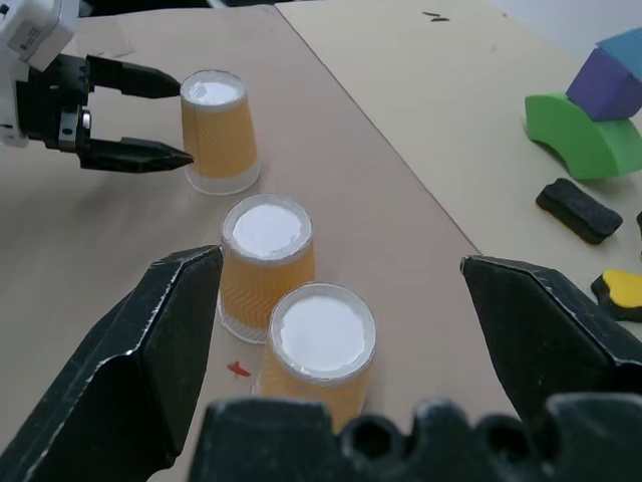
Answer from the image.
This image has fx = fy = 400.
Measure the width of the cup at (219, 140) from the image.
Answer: 5.5 centimeters.
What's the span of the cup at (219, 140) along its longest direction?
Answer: 10.1 centimeters.
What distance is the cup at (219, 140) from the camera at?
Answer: 31.5 centimeters.
